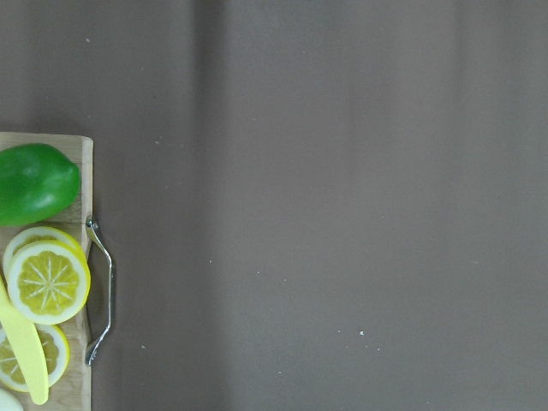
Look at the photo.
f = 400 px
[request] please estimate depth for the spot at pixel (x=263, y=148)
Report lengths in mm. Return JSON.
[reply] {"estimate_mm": 309}
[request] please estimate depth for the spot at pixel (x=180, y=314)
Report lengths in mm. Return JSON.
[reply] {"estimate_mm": 318}
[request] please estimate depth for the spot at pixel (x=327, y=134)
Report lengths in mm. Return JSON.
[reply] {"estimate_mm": 309}
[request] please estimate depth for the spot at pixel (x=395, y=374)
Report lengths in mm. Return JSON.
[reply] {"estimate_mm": 326}
